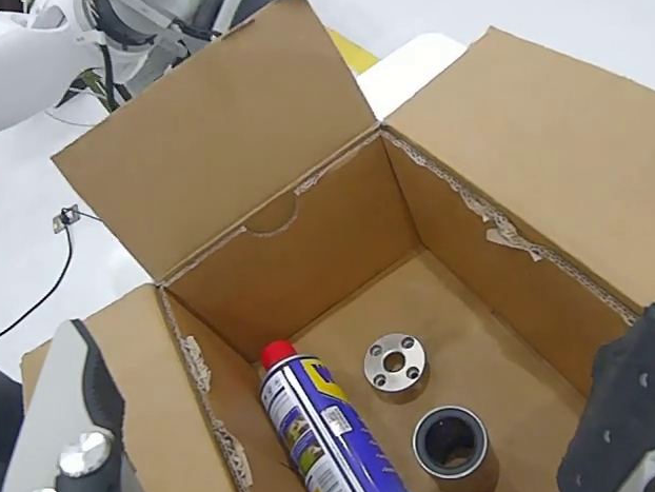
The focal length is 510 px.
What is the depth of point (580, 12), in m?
1.677
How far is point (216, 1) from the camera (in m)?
0.381
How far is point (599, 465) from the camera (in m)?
0.083
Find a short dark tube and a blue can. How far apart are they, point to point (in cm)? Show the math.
Short dark tube: at (452, 446), depth ~ 37.2 cm
Blue can: at (329, 446), depth ~ 37.5 cm
Offset across the image ~ 9.1 cm
Depth offset = 37.5 - 37.2 = 0.3 cm
Distance = sqrt(offset across the image**2 + depth offset**2) = sqrt(9.1**2 + 0.3**2) = 9.1 cm
